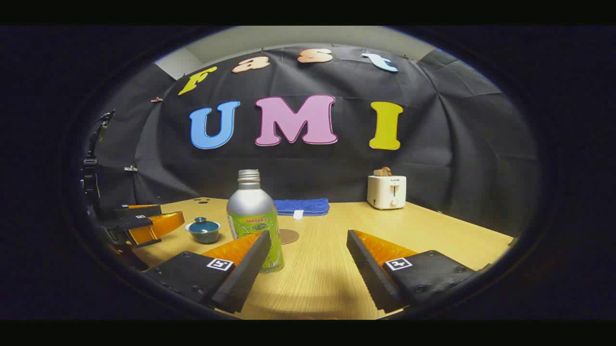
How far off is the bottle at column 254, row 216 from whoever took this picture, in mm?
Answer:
I'd estimate 161 mm.
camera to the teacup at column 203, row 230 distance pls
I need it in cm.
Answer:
It's about 25.2 cm away.
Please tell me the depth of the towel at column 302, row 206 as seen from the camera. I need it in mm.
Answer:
It's 605 mm away.
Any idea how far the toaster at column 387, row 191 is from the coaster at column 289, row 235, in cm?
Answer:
Around 38.0 cm.
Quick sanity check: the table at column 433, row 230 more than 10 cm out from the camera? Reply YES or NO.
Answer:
YES
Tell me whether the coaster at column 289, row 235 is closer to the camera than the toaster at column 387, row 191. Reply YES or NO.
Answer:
YES
